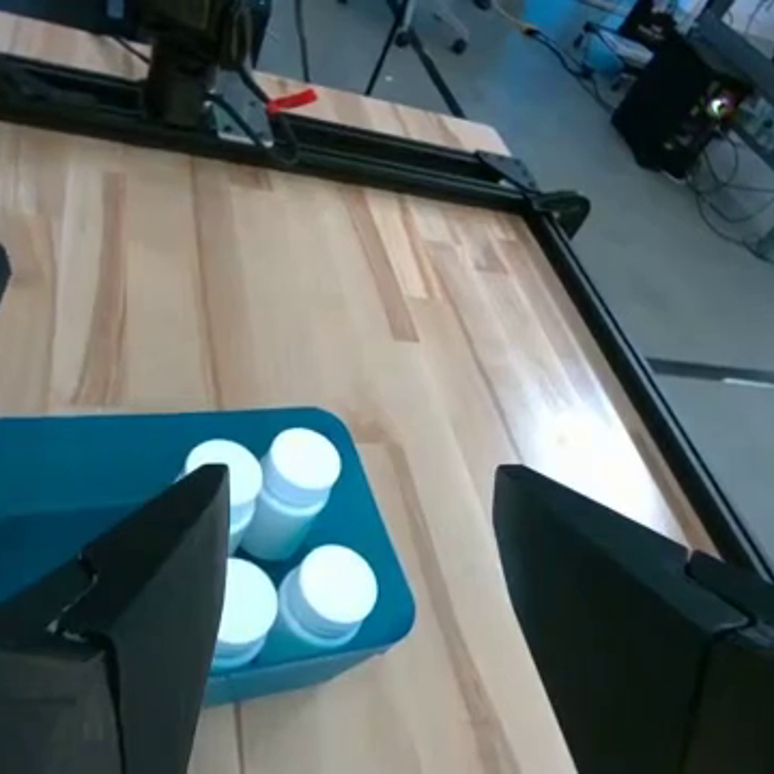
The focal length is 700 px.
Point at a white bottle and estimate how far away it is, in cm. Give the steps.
Location: (304, 459)
Endpoints: (262, 483), (321, 510)
Size in the image = √((321 − 262)² + (510 − 483)²) = 65 px
True size ≈ 3.2 cm
Distance = focal length × true size / size in the image = 700 × 3.2 / 65 = 34.5 cm
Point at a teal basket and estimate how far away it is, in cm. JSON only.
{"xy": [54, 474], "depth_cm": 33.5}
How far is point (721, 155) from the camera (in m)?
3.48
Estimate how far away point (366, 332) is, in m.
0.53
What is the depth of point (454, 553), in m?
0.42
